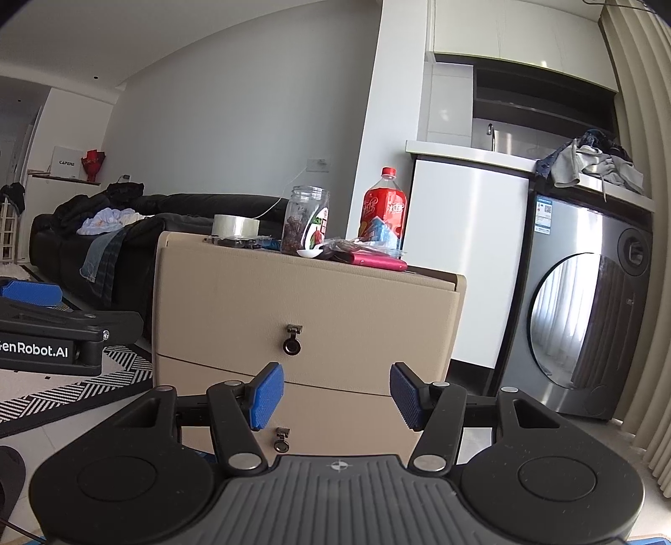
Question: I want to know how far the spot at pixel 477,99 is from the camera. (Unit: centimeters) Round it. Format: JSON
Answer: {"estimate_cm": 133}

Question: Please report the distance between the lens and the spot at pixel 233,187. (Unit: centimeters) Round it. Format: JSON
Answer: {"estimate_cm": 218}

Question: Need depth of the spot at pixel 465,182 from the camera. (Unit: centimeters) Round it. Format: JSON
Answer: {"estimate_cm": 107}

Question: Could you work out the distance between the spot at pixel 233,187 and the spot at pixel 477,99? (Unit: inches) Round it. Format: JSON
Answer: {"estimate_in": 70}

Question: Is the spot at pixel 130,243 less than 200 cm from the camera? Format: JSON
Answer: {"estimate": true}

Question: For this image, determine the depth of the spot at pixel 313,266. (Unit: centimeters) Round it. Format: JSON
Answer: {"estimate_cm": 40}

